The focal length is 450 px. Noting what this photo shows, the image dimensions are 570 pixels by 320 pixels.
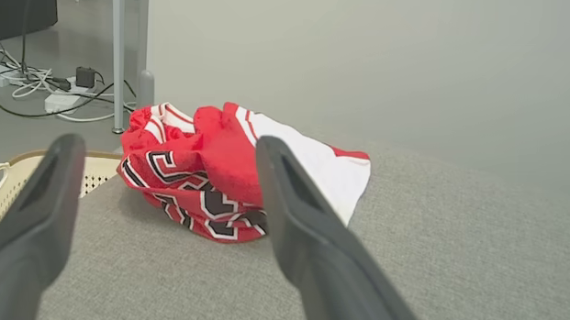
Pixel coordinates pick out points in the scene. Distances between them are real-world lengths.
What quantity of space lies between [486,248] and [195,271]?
0.215 m

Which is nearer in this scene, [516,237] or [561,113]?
[516,237]

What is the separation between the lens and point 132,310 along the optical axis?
26.5 centimetres

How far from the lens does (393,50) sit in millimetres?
764

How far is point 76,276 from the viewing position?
282mm

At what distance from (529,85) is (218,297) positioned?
611mm

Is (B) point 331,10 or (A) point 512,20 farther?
(B) point 331,10

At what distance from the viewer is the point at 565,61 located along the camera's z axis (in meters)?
0.690

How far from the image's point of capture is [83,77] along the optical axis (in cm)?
134.7

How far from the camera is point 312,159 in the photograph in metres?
0.406

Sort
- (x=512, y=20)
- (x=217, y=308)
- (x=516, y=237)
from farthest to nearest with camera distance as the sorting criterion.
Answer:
(x=512, y=20) > (x=516, y=237) > (x=217, y=308)

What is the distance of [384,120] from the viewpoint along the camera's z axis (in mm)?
817

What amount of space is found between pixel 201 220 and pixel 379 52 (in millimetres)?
543

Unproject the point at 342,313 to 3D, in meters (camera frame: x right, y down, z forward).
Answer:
(0.008, 0.022, 0.070)

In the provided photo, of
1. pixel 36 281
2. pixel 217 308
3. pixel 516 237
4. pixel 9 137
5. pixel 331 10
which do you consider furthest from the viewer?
pixel 9 137

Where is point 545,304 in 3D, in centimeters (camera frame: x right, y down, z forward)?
(15.9, 8.9, 32.5)

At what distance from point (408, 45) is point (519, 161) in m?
0.240

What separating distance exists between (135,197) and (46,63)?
1421 millimetres

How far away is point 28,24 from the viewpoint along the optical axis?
5.865ft

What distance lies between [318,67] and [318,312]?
769 mm

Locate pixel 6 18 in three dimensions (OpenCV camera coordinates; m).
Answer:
(-1.154, -0.591, 1.655)

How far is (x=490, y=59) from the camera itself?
722mm

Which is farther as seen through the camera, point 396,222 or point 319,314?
point 396,222
